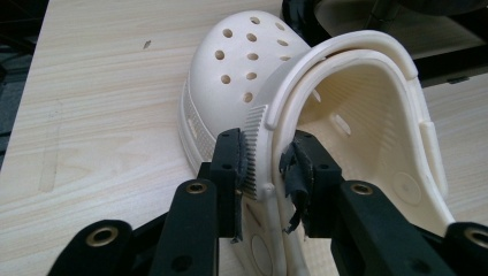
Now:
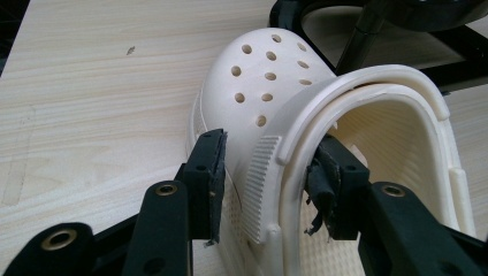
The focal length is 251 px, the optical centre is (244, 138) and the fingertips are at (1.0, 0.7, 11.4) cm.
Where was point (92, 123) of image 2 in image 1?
[115, 115]
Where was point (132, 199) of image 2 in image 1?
[156, 186]
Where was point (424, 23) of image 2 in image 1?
[442, 7]
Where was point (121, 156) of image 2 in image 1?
[143, 146]
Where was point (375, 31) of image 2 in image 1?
[391, 17]
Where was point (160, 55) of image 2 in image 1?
[175, 48]
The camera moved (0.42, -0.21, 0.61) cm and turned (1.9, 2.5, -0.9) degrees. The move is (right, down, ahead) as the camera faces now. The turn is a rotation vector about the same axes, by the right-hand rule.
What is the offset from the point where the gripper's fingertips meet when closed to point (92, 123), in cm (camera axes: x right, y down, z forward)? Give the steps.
Same point in image 1: (115, 115)
Lens distortion: small
With the camera's turn undone = (115, 115) rotated by (-1.9, -2.5, 0.9) degrees = (102, 121)
Disparity in x = 102 − 92 = 10 px
Pixels from centre = 102 − 244 = -142 px
Depth = (focal length × move right − pixels from centre × move ahead) ÷ disparity = (251 × 0.42 − (-142) × 0.61) ÷ 10 = (105.42 − (-86.62)) ÷ 10 = 192.04 ÷ 10 = 19.2 cm
Right of the camera = (x − centre x) × depth ÷ focal length = (92 − 244) × 19.2 ÷ 251 = -11.6 cm
Down from the camera = (y − centre y) × depth ÷ focal length = (123 − 138) × 19.2 ÷ 251 = -1.1 cm
From the fingertips = (right, down, depth) − fingertips = (-11.6, -1.1, 19.2) − (1.0, 0.7, 11.4) = (-12.6, -1.8, 7.8) cm
Would the fingertips close on that exact spot? no
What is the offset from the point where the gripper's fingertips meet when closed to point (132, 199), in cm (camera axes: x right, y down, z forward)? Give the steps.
Same point in image 1: (156, 186)
Lens distortion: small
With the camera's turn undone = (156, 186) rotated by (-1.9, -2.5, 0.9) degrees = (142, 194)
Disparity in x = 142 − 132 = 10 px
Pixels from centre = 142 − 244 = -102 px
Depth = (focal length × move right − pixels from centre × move ahead) ÷ disparity = (251 × 0.42 − (-102) × 0.61) ÷ 10 = (105.42 − (-62.22)) ÷ 10 = 167.64 ÷ 10 = 16.8 cm
Right of the camera = (x − centre x) × depth ÷ focal length = (132 − 244) × 16.8 ÷ 251 = -7.5 cm
Down from the camera = (y − centre y) × depth ÷ focal length = (199 − 138) × 16.8 ÷ 251 = 4.1 cm
From the fingertips = (right, down, depth) − fingertips = (-7.5, 4.1, 16.8) − (1.0, 0.7, 11.4) = (-8.5, 3.4, 5.4) cm
Would the fingertips close on that exact spot? no
